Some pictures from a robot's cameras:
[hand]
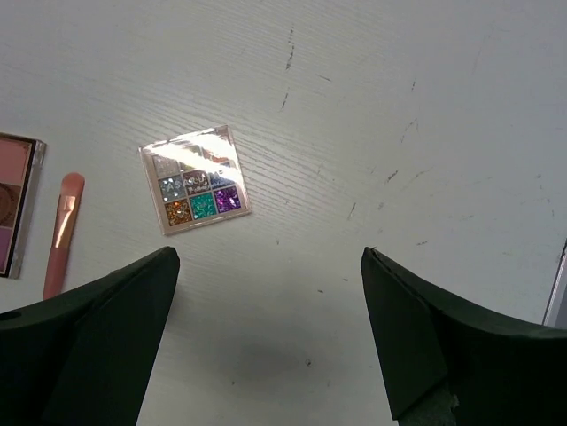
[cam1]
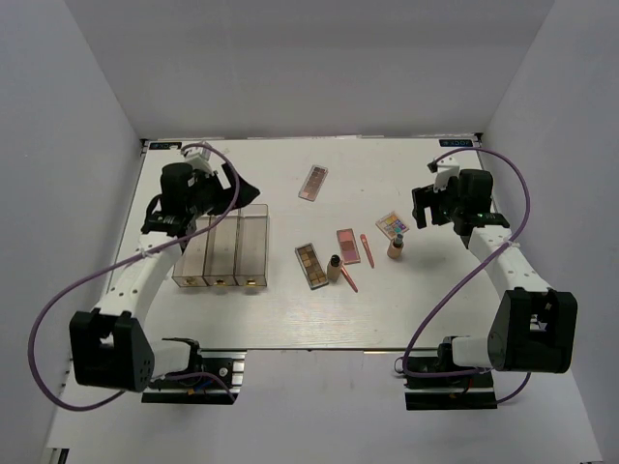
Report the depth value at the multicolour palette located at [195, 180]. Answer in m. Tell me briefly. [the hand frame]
About 0.272 m.
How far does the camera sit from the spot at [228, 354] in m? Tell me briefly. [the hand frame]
Roughly 0.270 m.
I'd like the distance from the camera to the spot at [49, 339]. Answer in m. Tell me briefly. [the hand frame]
Roughly 0.068 m from the viewpoint.
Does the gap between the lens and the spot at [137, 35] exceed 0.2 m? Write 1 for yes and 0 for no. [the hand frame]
1
